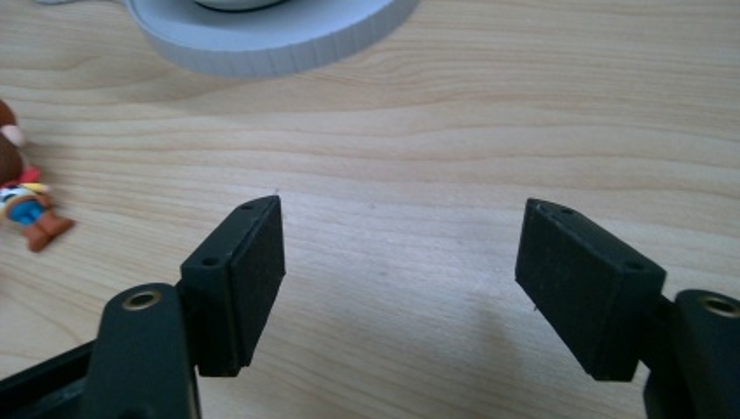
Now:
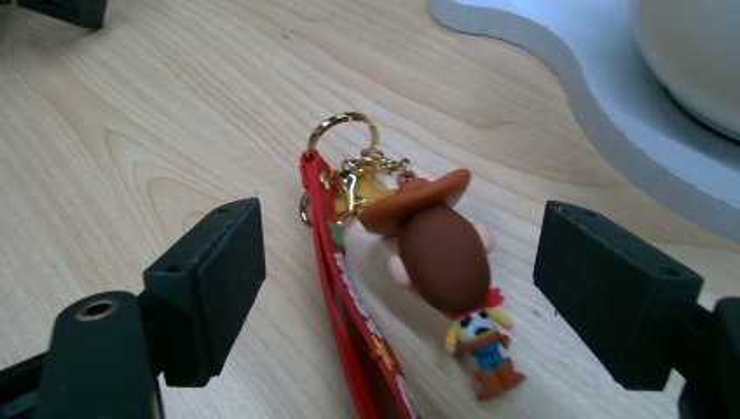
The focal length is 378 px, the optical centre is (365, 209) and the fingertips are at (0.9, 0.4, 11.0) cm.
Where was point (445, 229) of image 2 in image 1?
out of view
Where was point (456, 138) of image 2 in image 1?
[42, 84]
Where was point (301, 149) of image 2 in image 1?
out of view
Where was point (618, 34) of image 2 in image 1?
out of view
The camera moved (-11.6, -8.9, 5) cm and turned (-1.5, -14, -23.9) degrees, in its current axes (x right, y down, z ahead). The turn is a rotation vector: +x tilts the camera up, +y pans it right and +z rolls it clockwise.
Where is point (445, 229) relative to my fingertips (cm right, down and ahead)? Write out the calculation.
Match in image 1: out of view, so can't triangulate
Estimated depth ≈ 11.8 cm
Right of the camera = (x - centre x) * depth / focal length = (445 - 365) * 11.8 / 378 = 2.5 cm
Down from the camera = (y - centre y) * depth / focal length = (229 - 209) * 11.8 / 378 = 0.6 cm
Offset = (right, down, depth) - fingertips = (2.5, 0.6, 11.8) - (0.9, 0.4, 11.0) = (1.6, 0.2, 0.8) cm
Between the fingers? maybe
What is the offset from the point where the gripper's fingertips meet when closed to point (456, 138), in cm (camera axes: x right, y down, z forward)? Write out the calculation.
Match in image 1: (42, 84)
Lens distortion: small
Without the rotation = (42, 84) rotated by (1.5, 14, 23.9) degrees = (238, 3)
Disparity in x = 238 - 456 = -218 px
Pixels from centre = 238 - 365 = -127 px
Depth = (focal length * move right - pixels from centre * move ahead) / disparity = (378 * (-11.6) - (-127) * 5) / (-218) = (-4384.8 - (-635)) / (-218) = -3749.8 / (-218) = 17.2 cm
Right of the camera = (x - centre x) * depth / focal length = (456 - 365) * 17.2 / 378 = 4.1 cm
Down from the camera = (y - centre y) * depth / focal length = (138 - 209) * 17.2 / 378 = -3.2 cm
Offset = (right, down, depth) - fingertips = (4.1, -3.2, 17.2) - (0.9, 0.4, 11.0) = (3.2, -3.6, 6.2) cm
Between the fingers? no
